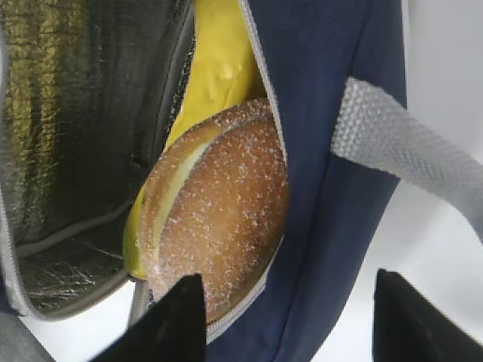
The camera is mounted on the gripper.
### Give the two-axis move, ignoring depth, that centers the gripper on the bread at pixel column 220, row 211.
left by 2.3 centimeters, then up by 0.3 centimeters

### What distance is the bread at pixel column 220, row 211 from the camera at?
16.6 centimeters

